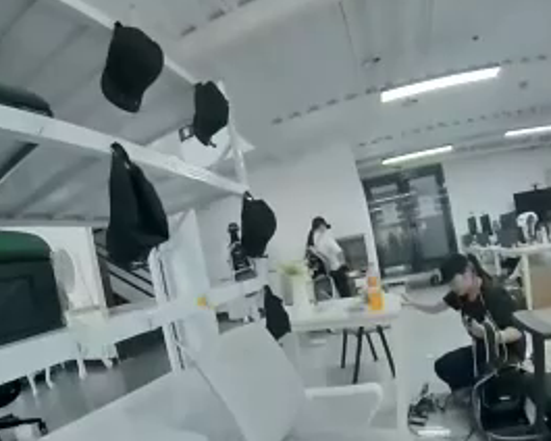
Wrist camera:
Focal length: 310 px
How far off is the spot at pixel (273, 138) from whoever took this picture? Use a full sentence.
The z-distance from the camera to the spot at pixel (273, 138) is 4.67m.
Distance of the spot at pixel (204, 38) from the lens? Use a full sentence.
Looking through the camera, the spot at pixel (204, 38) is about 2.25m away.
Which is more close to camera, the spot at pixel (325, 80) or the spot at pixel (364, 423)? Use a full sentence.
Weighing the spot at pixel (325, 80) against the spot at pixel (364, 423) for camera distance, the nearer is the spot at pixel (364, 423).
